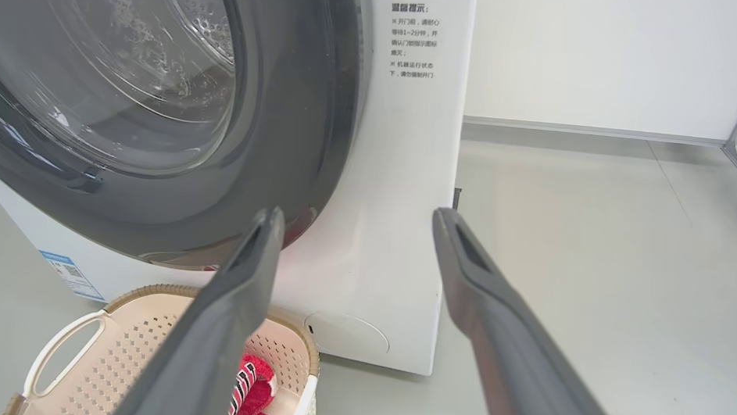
**Depth reading at the point at (x=706, y=375) (cm)?**
51.3 cm

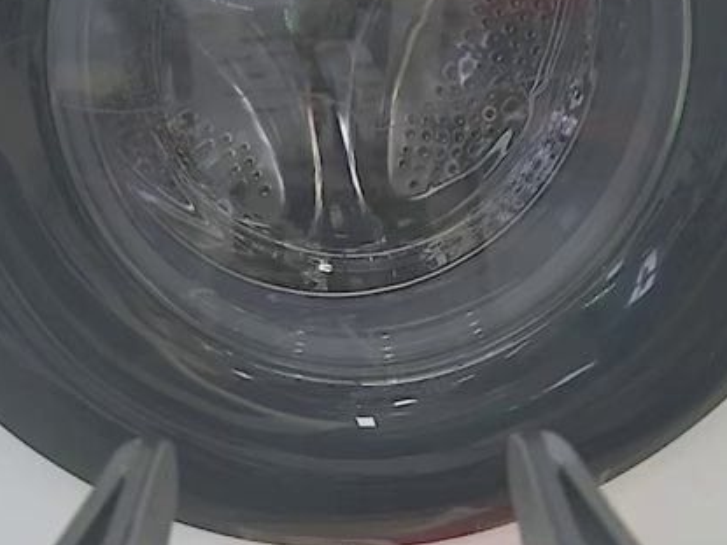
**Depth reading at the point at (x=536, y=228) (cm)?**
45.7 cm

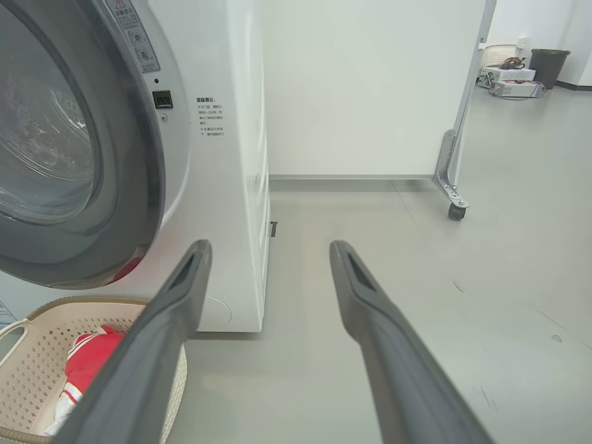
**Depth reading at the point at (x=259, y=375) (cm)?**
52.6 cm

